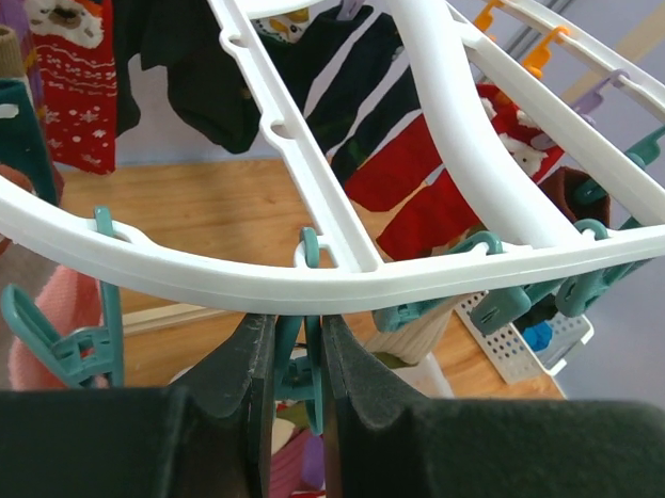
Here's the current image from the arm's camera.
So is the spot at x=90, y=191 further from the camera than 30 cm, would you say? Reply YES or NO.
YES
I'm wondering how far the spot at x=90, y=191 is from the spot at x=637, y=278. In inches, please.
Estimated: 34.6 in.
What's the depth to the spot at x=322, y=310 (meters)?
Close to 0.125 m.
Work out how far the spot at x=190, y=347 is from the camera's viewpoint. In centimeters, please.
It's 55.8 cm away.
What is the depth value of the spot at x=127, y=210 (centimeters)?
Close to 62.0 cm.
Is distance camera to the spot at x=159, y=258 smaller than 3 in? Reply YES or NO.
NO
